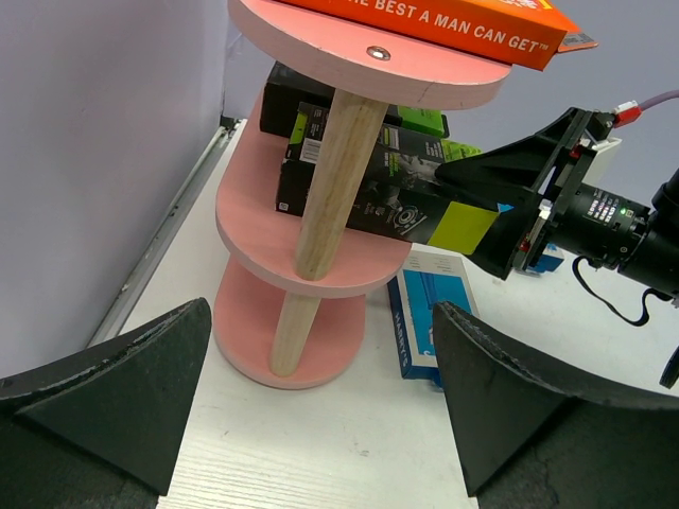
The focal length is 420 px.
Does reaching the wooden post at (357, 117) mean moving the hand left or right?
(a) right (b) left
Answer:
a
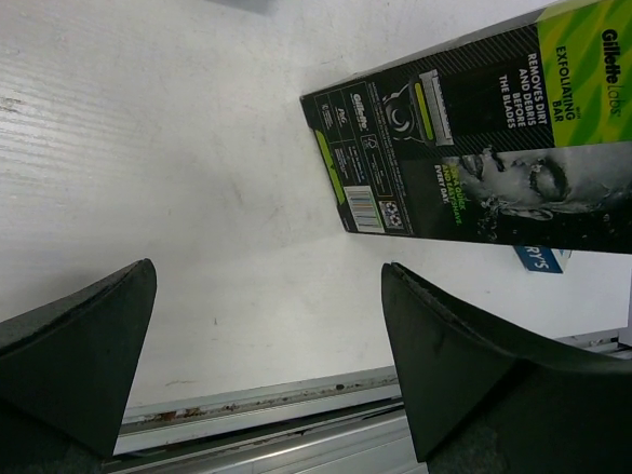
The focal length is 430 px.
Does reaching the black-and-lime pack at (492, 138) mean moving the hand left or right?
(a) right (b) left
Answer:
a
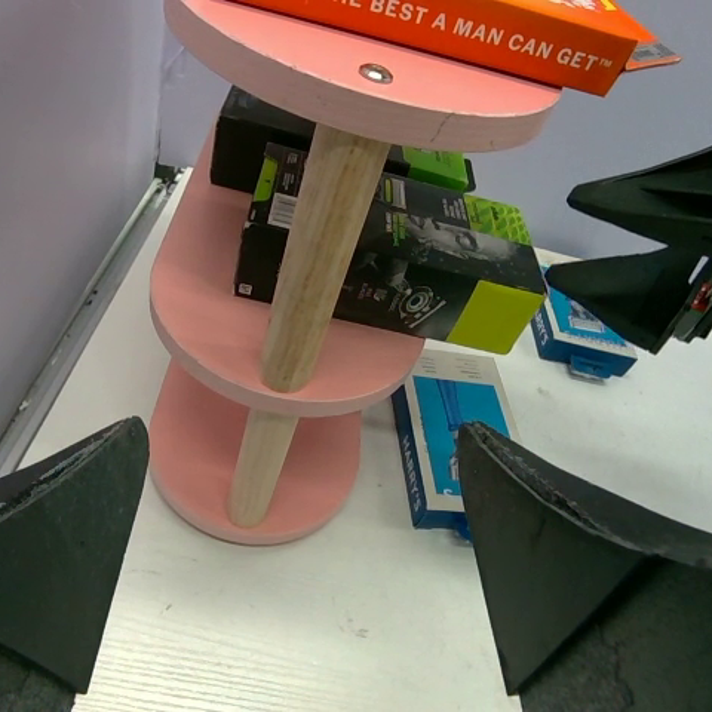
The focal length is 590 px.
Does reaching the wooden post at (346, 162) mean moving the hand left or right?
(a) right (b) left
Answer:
a
